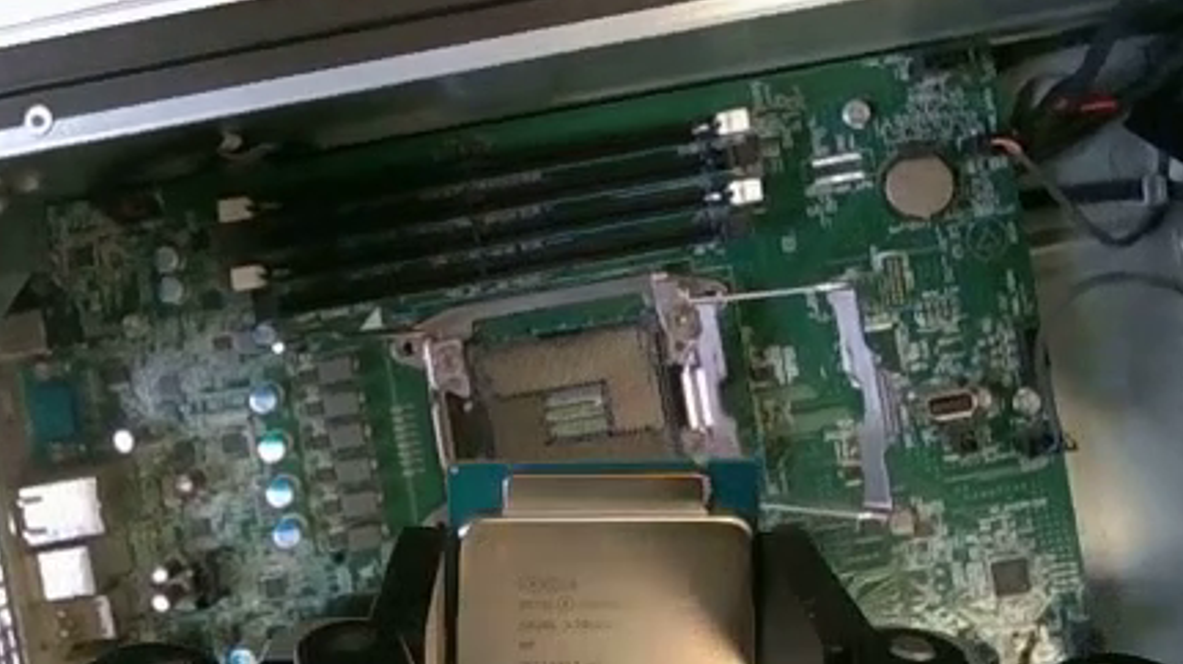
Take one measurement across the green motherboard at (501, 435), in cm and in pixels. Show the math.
Physical span ≈ 27.9 cm
Opposite edges: (130, 488), (1038, 359)
Apparent span = √((1038 - 130)² + (488 - 359)²) = 917 px
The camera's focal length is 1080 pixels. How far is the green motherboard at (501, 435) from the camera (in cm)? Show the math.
Distance from the camera = focal length · physical span / apparent span = 1080 · 27.9 / 917 = 32.9 cm
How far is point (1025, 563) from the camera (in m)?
0.322
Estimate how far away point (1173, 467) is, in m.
0.335
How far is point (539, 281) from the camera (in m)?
0.328
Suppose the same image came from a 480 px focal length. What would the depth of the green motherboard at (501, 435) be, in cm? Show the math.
Distance from the camera = focal length · physical span / apparent span = 480 · 27.9 / 917 = 14.6 cm
